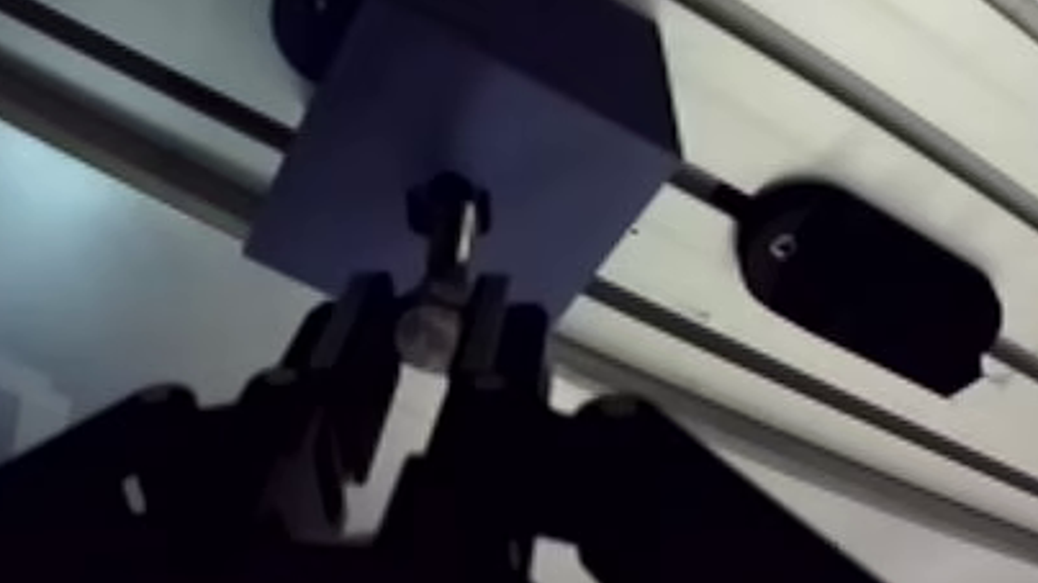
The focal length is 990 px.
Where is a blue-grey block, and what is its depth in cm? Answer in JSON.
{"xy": [497, 78], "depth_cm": 19.7}
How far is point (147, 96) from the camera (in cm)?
27.2
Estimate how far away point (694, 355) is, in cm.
33.7
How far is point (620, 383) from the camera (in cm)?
33.4
